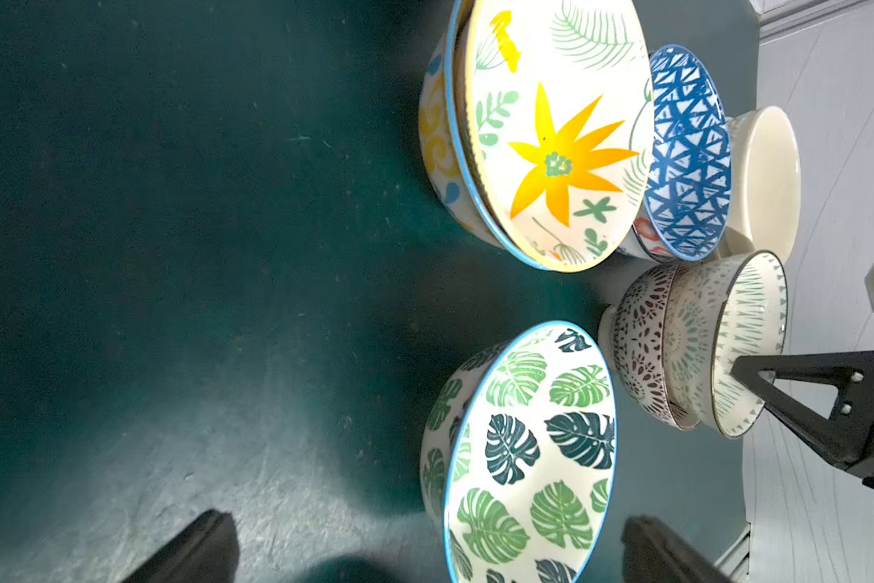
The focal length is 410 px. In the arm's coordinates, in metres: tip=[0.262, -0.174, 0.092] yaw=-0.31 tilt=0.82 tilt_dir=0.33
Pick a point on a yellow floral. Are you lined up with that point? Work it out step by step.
Yellow floral: at (563, 158)
Spot straight below the gripper: (294, 447)
Gap right in the picture ≈ 0.126 m
Gap up in the picture ≈ 0.120 m
Picture right, in the arm's axes = (cos(yaw), sin(yaw)) = (cos(-0.31), sin(-0.31)) = (0.952, -0.305)
Picture up, in the arm's axes = (-sin(yaw), cos(yaw)) = (0.305, 0.952)
Move = gap right * picture right + gap up * picture up = 0.126 * (0.952, -0.305) + 0.120 * (0.305, 0.952) = (0.157, 0.076) m
Target = tip + move = (0.262, -0.174) + (0.157, 0.076) = (0.419, -0.098) m
Distance to move = sqrt(0.157^2 + 0.076^2) = 0.174 m
Lined up (within 0.02 m)? 0.174 >= 0.02, so no
